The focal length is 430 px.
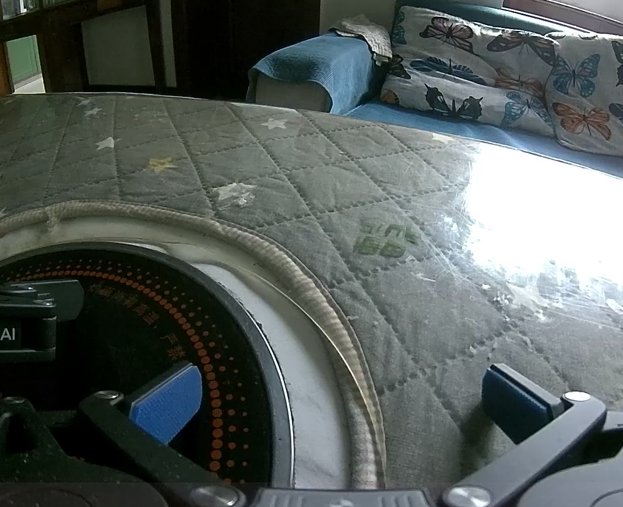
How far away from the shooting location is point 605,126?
111.9 cm

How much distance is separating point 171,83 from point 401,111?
148.6 cm

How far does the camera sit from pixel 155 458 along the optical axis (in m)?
0.063

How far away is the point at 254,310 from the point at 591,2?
2158 millimetres

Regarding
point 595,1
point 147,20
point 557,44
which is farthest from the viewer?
point 147,20

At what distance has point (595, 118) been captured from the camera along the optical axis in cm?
112.7

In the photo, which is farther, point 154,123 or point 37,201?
point 154,123

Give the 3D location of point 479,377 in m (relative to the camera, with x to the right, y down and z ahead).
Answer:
(0.062, 0.046, 0.148)

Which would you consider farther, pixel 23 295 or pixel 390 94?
pixel 390 94

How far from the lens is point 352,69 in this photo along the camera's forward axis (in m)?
1.174

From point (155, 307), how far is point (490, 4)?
1700mm

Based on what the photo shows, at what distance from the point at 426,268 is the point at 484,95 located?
1.229m

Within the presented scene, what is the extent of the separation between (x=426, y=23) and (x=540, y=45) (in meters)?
0.403

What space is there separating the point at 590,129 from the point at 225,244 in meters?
1.344

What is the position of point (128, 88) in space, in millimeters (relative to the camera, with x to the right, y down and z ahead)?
(-1081, -961, 2263)

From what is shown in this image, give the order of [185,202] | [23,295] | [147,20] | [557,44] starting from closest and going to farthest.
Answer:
[23,295], [185,202], [557,44], [147,20]

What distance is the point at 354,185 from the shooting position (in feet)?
0.856

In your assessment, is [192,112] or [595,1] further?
[595,1]

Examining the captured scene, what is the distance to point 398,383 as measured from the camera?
14.9 centimetres

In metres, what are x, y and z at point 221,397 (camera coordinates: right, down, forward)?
(-0.033, 0.052, 0.149)

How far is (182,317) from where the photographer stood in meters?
0.181

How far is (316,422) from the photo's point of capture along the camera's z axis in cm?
14.1

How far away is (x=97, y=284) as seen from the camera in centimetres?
19.7
